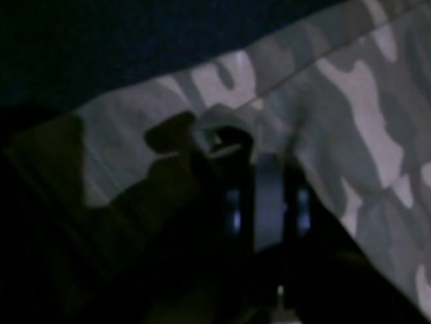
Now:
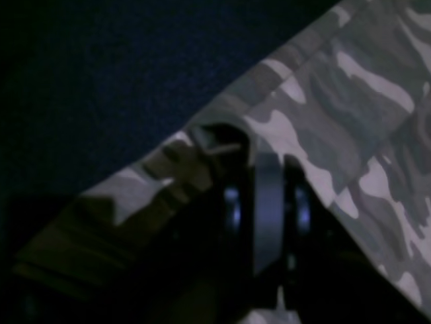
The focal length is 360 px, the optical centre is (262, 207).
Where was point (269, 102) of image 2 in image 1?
[355, 49]
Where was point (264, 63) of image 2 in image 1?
out of view
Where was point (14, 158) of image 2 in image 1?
[25, 22]
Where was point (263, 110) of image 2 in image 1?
[346, 57]
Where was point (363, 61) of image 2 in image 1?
out of view
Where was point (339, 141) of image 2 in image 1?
[420, 116]
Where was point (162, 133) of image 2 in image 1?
[219, 47]
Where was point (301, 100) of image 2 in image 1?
[392, 57]
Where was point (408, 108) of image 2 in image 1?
out of view
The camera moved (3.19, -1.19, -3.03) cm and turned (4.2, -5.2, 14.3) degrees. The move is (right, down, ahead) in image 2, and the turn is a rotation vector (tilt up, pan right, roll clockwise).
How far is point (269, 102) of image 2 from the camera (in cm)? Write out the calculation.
In image 1: (355, 49)
Lens distortion: small
Without the rotation = (355, 49) rotated by (-4.2, 5.2, -14.3) degrees = (348, 54)
Parallax in x = 348 - 269 = 79 px
Pixels from centre = 348 - 262 = 86 px
Depth = (focal length × move right - pixels from centre × move ahead) / parallax = (360 × 3.19 - 86 × (-3.03)) / 79 = (1148.4 - (-260.58)) / 79 = 1408.98 / 79 = 17.8 cm
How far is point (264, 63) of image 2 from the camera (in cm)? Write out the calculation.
In image 1: out of view, so can't triangulate
Depth by eye ≈ 18.0 cm
